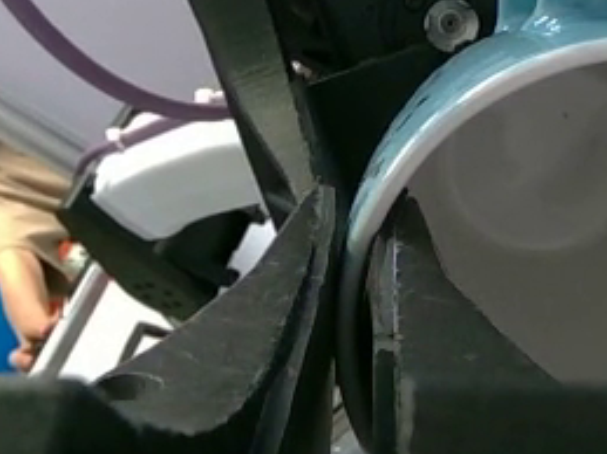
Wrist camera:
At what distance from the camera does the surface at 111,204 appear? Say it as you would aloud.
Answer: twenty-one inches
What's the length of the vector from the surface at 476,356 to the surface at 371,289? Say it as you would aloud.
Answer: one inch
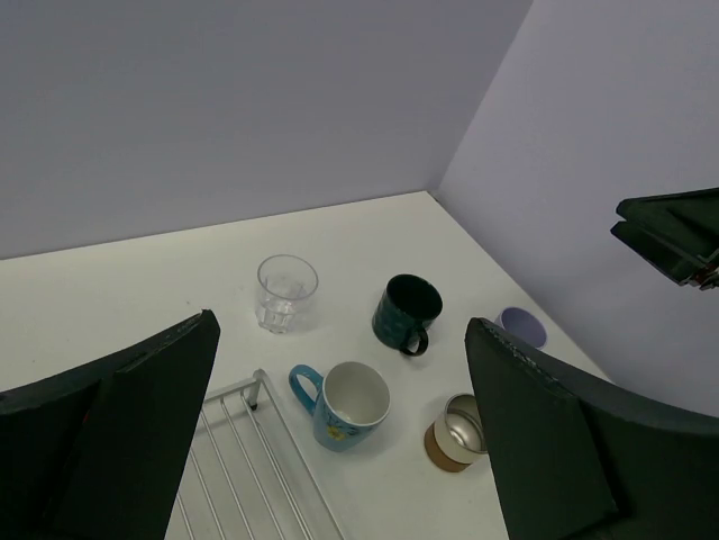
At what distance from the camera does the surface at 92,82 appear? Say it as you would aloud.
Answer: nineteen inches
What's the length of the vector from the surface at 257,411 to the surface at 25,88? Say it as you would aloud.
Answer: seventeen inches
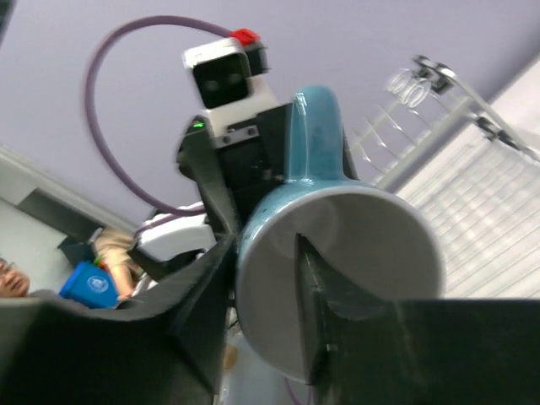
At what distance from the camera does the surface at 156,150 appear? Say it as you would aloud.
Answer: thirty-one inches
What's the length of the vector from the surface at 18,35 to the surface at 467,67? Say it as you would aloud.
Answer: thirty-six inches
